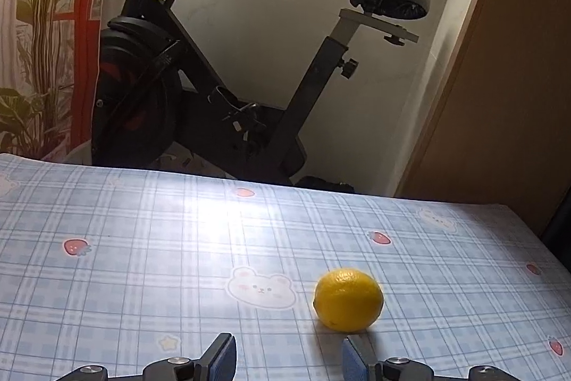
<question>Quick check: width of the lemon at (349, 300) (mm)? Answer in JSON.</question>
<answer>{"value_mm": 59}</answer>
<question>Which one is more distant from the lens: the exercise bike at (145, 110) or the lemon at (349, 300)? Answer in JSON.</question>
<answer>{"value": "exercise bike"}</answer>
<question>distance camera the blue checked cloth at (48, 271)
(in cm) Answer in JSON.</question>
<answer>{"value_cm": 31.1}</answer>
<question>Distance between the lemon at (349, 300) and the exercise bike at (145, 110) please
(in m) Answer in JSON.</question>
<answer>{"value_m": 1.044}</answer>
